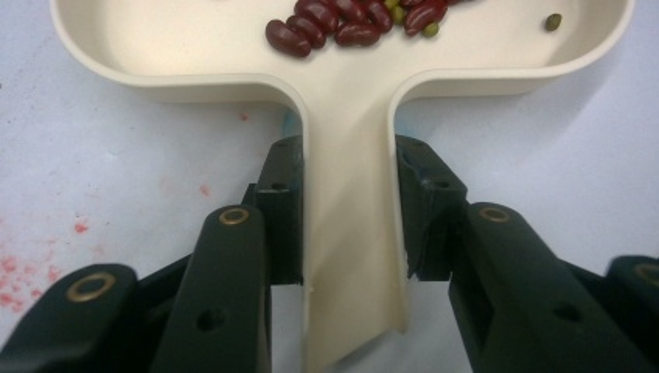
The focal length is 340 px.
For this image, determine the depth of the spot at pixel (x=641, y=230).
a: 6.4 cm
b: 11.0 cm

b

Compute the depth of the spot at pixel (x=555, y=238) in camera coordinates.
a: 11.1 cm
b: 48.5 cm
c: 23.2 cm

a

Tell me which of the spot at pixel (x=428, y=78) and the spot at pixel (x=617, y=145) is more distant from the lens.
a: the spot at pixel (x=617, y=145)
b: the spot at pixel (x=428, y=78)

a

